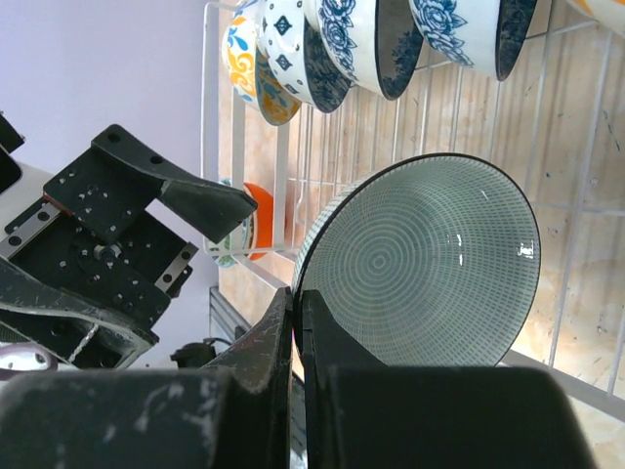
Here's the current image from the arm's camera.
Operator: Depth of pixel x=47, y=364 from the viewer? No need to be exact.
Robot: 0.32 m.
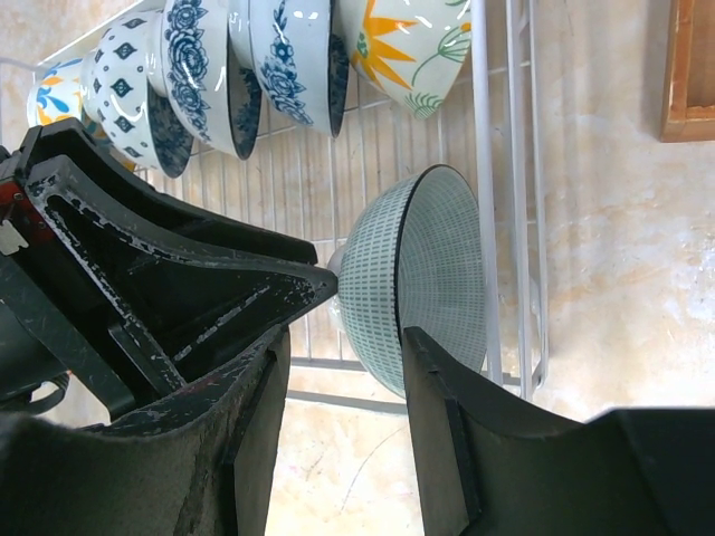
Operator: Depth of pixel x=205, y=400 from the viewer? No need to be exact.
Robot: 0.08 m.
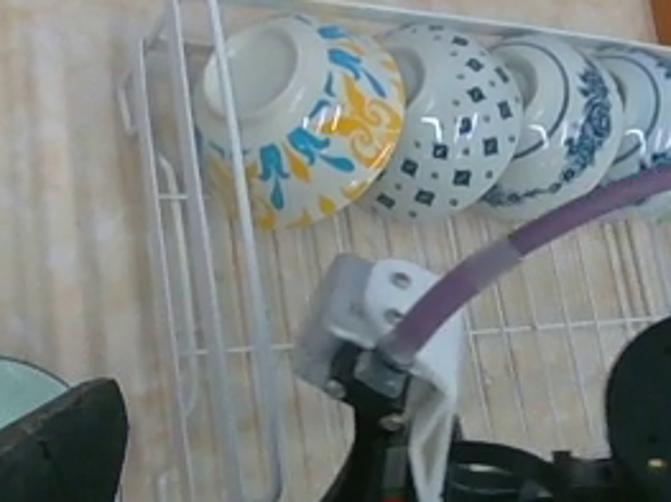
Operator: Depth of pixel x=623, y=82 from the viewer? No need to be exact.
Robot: 0.59 m.
